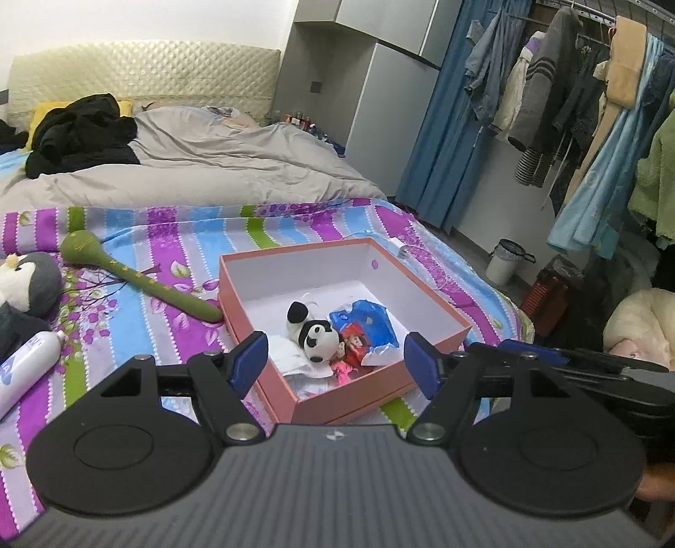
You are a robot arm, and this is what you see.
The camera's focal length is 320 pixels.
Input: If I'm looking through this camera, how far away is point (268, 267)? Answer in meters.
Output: ~0.590 meters
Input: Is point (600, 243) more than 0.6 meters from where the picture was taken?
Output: yep
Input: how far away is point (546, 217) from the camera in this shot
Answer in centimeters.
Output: ~190.2 centimeters
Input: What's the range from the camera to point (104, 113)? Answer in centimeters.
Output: ~80.7 centimeters
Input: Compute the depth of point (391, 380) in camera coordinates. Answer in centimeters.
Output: ~42.5 centimeters
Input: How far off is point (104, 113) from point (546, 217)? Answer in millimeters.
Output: ~2605 millimeters
